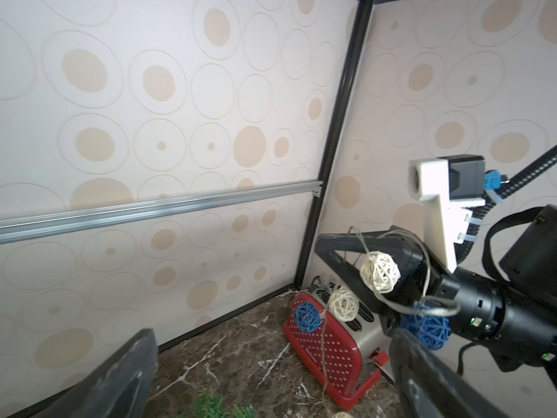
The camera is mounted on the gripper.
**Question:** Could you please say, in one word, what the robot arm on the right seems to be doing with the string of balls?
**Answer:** Holding

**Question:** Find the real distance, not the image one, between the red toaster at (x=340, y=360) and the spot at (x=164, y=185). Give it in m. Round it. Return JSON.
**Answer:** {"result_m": 0.59}

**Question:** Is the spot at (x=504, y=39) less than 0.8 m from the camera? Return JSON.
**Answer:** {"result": true}

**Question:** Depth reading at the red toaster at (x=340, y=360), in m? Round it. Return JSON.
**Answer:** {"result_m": 0.59}

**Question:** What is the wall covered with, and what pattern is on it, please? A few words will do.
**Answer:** Wallpaper with beige circles

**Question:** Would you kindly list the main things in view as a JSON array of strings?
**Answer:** ["robot arm", "red and silver toaster", "white woven balls", "blue woven balls", "string", "metal rail", "black corner post", "patterned wall", "dark marbled surface", "green plant-like item", "gripper fingers"]

